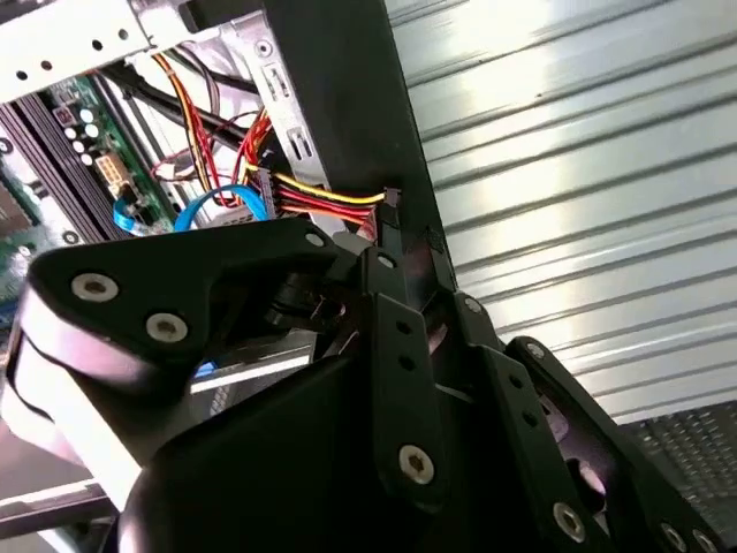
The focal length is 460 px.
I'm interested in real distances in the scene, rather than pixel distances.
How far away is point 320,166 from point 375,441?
0.122 meters

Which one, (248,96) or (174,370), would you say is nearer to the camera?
(174,370)

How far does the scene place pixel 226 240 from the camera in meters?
0.097

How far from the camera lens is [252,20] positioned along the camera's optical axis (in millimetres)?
144

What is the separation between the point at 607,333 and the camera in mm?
438

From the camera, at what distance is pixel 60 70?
155mm

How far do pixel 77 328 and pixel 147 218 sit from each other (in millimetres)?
304

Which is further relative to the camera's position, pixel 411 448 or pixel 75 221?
pixel 75 221

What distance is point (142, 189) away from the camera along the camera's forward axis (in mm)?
331

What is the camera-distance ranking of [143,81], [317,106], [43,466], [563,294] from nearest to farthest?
[317,106] → [143,81] → [43,466] → [563,294]

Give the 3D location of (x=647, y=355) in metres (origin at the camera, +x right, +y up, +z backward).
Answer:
(0.281, -0.081, -0.451)

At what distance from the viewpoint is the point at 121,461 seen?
0.213 feet

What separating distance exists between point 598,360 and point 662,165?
19.8 cm

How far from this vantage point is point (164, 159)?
32.7 cm

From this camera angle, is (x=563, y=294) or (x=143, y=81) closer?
(x=143, y=81)

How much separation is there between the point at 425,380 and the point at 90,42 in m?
0.157

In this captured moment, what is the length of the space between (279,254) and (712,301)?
46.3 centimetres

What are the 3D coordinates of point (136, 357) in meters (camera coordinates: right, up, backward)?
(-0.033, -0.012, -0.066)

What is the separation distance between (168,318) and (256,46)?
11.0cm

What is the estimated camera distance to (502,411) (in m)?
0.084

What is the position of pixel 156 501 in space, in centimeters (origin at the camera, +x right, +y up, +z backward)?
(-2.5, -2.7, -5.3)

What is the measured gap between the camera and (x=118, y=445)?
0.065 meters

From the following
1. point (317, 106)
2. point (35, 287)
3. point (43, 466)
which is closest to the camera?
point (35, 287)
